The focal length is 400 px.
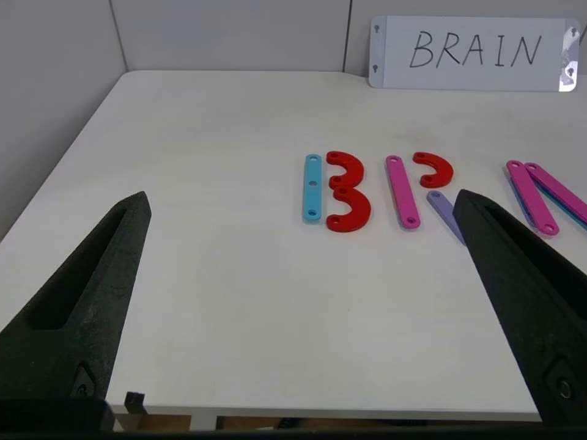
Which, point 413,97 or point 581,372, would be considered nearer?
point 581,372

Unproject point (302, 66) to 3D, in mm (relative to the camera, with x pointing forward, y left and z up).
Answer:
(693, -15, 270)

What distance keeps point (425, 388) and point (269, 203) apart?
241 mm

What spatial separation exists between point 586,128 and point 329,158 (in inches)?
14.91

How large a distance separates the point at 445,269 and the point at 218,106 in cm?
40.5

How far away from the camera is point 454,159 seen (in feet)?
1.68

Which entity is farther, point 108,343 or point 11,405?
point 108,343

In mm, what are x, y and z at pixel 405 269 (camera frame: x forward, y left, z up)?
(383, -107, -48)

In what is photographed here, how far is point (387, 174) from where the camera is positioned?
0.49 m

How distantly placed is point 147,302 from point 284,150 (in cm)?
26.9

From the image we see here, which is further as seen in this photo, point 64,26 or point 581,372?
point 64,26

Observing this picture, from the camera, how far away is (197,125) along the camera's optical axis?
56.2 centimetres

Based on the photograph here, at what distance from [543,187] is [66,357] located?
52.5 centimetres

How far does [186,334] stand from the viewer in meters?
0.33

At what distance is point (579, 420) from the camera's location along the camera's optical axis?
0.08 meters

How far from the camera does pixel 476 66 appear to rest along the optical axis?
645mm

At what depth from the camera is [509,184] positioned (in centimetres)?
48.0

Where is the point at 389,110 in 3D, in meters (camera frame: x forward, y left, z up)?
(0.602, -0.144, 0.166)

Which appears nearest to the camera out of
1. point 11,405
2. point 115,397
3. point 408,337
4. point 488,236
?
point 11,405

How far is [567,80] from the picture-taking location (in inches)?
25.58

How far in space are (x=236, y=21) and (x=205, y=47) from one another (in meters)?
0.07

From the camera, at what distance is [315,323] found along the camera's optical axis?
337 millimetres

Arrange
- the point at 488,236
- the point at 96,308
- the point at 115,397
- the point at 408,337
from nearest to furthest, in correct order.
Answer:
the point at 96,308, the point at 488,236, the point at 115,397, the point at 408,337
